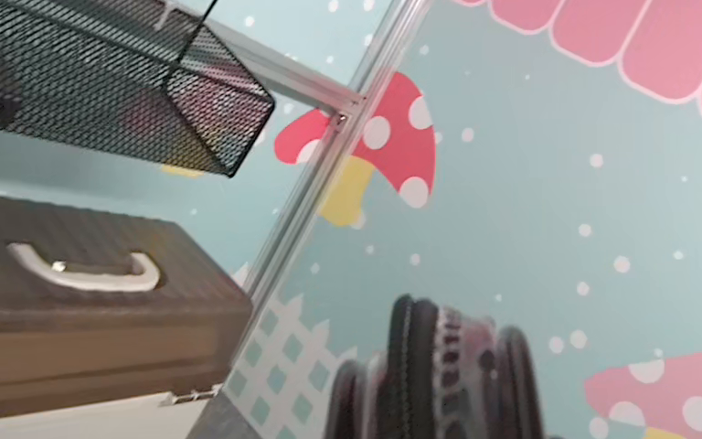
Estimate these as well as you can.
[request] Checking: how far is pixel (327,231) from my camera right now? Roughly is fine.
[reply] about 94 cm
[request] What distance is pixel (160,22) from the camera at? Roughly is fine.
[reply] about 62 cm
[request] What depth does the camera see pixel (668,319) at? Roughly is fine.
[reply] about 66 cm
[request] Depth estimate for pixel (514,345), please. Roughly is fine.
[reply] about 8 cm
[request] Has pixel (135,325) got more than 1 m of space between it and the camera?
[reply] no
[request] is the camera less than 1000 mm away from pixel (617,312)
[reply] yes
